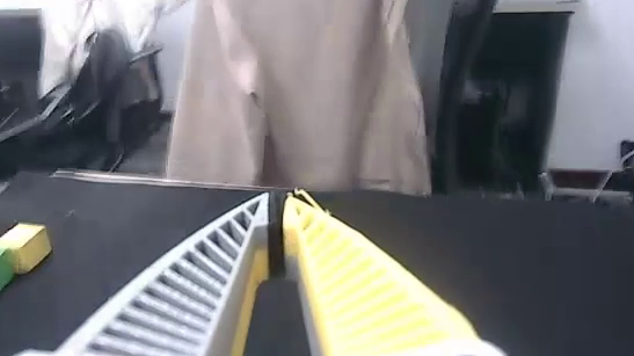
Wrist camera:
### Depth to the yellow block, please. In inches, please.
19.3 inches

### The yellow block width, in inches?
1.5 inches

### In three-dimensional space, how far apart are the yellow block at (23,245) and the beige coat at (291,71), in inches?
15.3 inches

